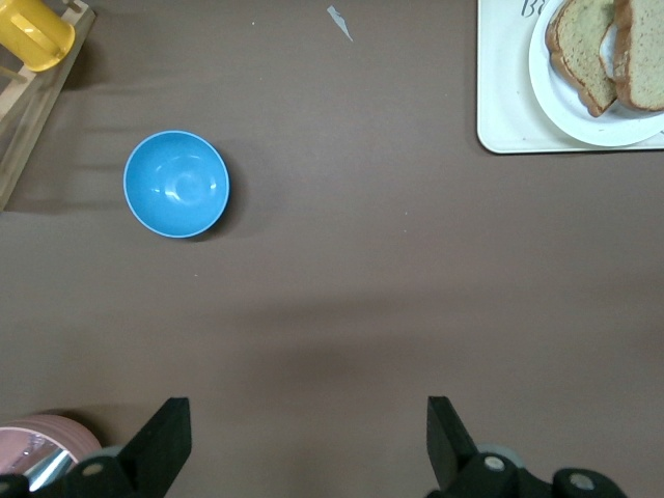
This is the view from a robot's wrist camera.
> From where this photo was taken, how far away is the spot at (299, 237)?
Maybe 0.564 m.
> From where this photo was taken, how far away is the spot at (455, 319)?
Maybe 0.575 m.
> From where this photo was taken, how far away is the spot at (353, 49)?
Maybe 0.536 m.
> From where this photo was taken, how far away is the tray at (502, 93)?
Maybe 0.542 m.
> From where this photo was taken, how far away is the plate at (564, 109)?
Maybe 0.543 m.
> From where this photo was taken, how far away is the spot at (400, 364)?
Maybe 0.583 m.
